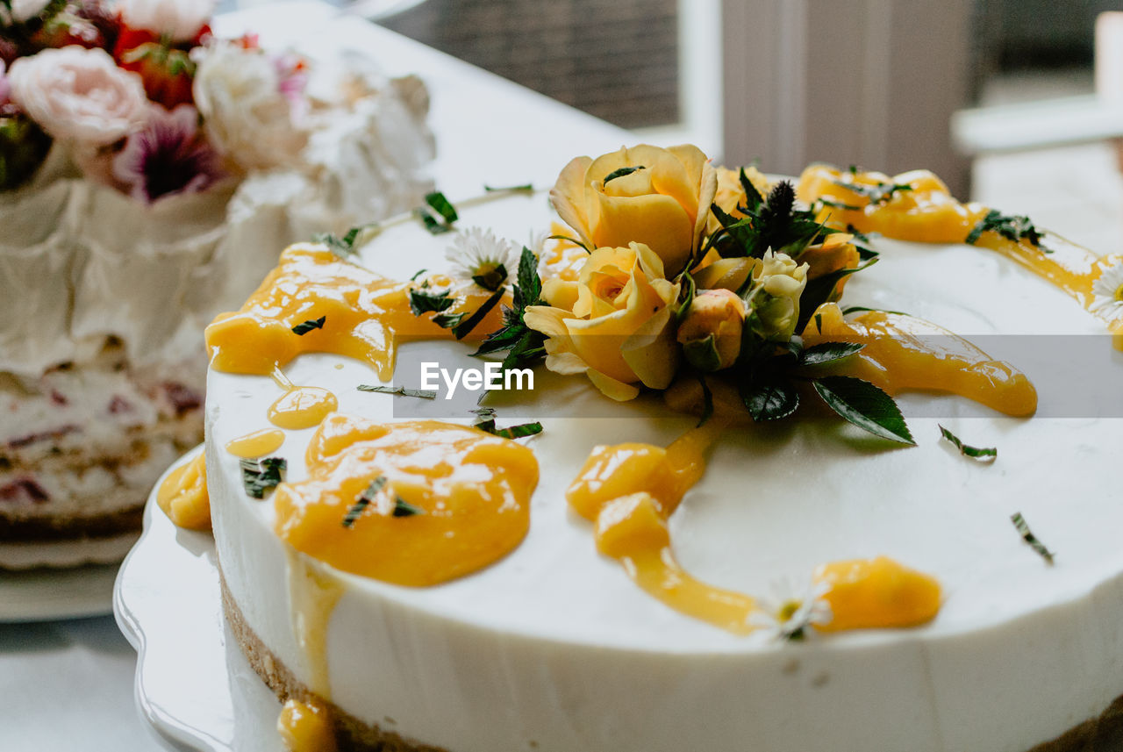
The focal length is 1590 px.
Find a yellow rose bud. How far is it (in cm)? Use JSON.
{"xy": [639, 200], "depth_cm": 41.5}
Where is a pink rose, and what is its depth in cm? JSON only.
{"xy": [79, 95], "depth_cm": 52.7}
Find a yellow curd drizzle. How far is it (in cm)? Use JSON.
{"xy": [650, 559], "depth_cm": 37.3}
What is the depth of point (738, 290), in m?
0.416
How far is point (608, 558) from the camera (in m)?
0.377
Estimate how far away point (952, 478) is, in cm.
40.1
